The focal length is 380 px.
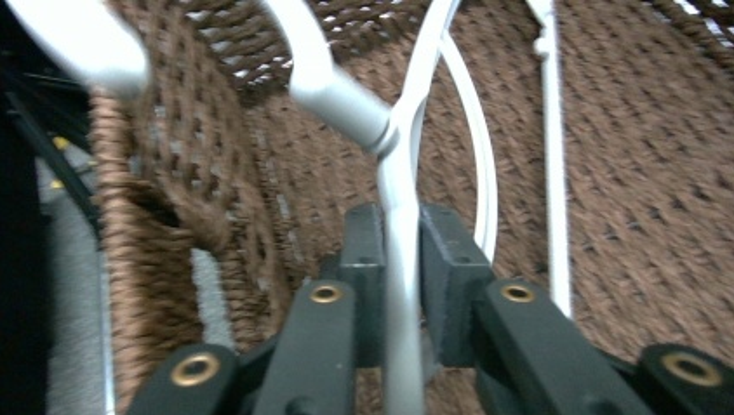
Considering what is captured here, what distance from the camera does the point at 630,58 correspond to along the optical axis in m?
0.21

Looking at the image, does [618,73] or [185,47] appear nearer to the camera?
[185,47]

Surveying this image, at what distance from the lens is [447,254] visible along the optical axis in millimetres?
80

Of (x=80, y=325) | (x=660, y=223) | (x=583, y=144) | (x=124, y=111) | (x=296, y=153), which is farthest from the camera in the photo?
(x=80, y=325)

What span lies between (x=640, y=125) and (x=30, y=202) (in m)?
1.41

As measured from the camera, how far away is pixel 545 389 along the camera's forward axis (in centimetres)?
4.9

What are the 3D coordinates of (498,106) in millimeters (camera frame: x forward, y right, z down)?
(212, 74, -57)

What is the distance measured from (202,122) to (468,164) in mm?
134

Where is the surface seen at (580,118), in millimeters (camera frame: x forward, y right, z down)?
(201, 114, -48)

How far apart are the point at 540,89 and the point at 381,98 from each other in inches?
3.54

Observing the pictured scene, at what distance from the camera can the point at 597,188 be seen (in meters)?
0.18

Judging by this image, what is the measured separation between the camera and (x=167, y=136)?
134mm

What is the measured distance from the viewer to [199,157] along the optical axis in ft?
0.49

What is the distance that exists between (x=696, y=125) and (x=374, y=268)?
202 mm

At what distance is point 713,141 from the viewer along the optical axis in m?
0.18

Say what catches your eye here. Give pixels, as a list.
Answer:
- grey hanger (393, 148)

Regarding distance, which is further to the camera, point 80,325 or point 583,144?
point 80,325

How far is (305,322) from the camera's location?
0.209 ft
